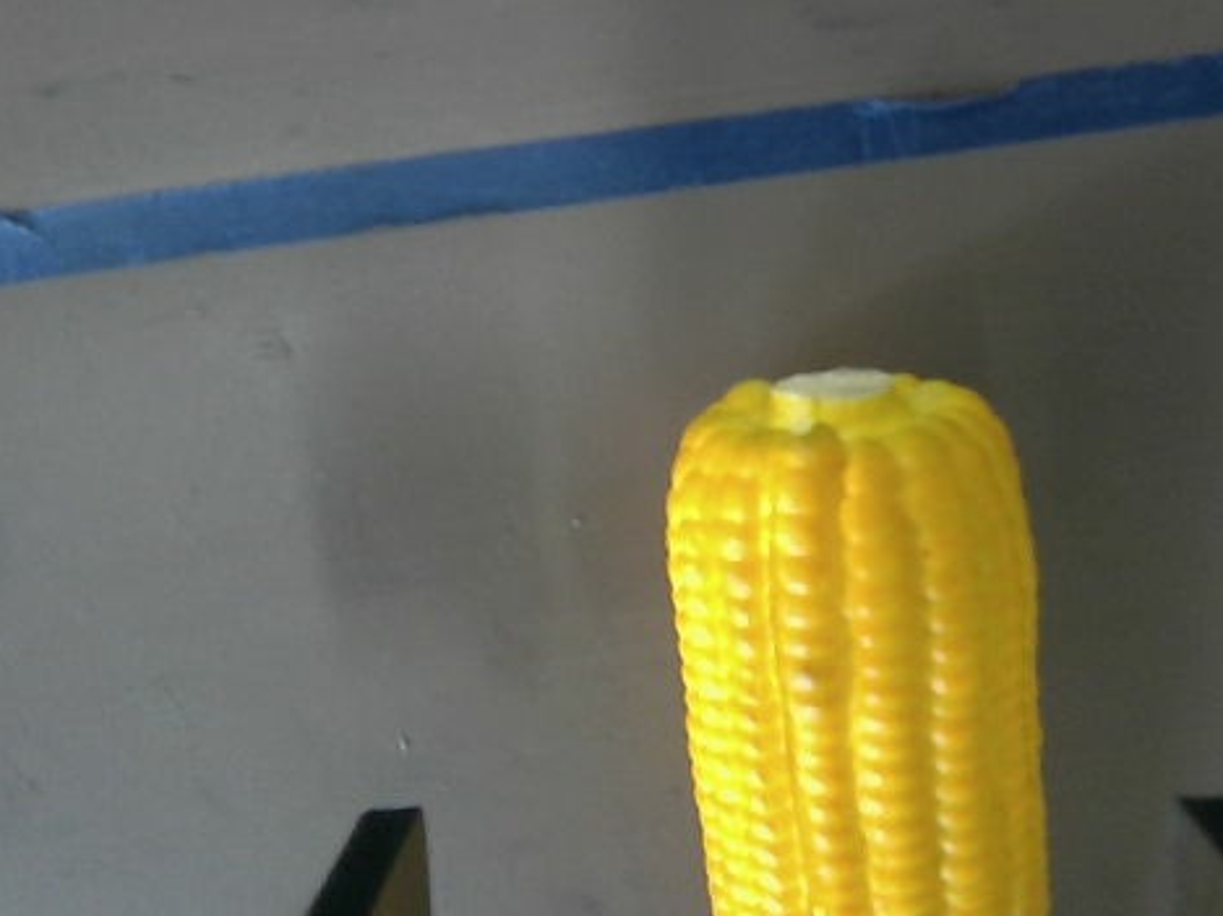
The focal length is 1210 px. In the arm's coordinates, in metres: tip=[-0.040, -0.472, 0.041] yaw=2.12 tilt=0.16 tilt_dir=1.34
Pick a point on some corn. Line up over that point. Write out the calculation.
Corn: pixel (851, 549)
Where the gripper would land: (786, 831)
Gap right in the image ≈ 0.007 m
Gap up in the image ≈ 0.042 m
Image right, in the arm's axes = (cos(yaw), sin(yaw)) = (cos(2.12), sin(2.12)) = (-0.522, 0.853)
Image up, in the arm's axes = (-sin(yaw), cos(yaw)) = (-0.853, -0.522)
Move = gap right × image right + gap up × image up = 0.007 × (-0.522, 0.853) + 0.042 × (-0.853, -0.522) = (-0.039, -0.016) m
Goal = tip + move = (-0.040, -0.472) + (-0.039, -0.016) = (-0.079, -0.488) m
Length of the move = √((-0.039)² + (-0.016)²) = 0.042 m
Lined up to begin with (within 0.02 m)? 0.042 ≥ 0.02, so no
